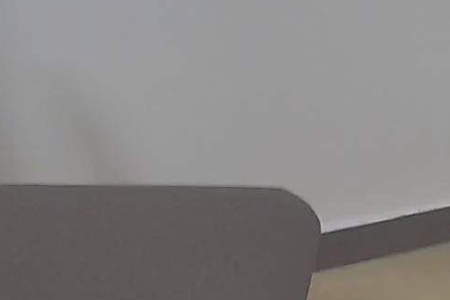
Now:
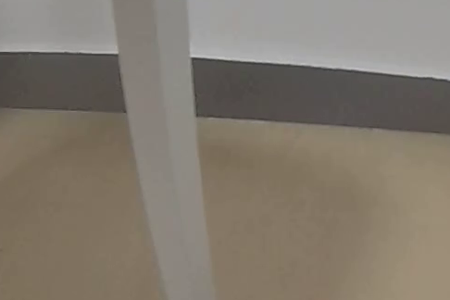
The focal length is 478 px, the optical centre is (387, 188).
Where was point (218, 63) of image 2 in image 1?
hidden
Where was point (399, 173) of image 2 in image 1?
[399, 291]
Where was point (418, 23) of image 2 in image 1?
[385, 181]
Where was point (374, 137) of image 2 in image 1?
[372, 266]
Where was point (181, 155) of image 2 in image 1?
out of view
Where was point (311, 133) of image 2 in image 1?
[326, 277]
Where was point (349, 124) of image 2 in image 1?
[351, 261]
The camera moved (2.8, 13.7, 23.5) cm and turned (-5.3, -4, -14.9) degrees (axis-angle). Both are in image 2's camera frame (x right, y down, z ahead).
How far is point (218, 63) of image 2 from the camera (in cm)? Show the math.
Same point in image 1: hidden, so can't triangulate
Depth by eye ~ 61.7 cm
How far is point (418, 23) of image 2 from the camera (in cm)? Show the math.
Same point in image 1: (385, 181)
Lens distortion: too large to triangulate
Depth by eye ~ 62.0 cm
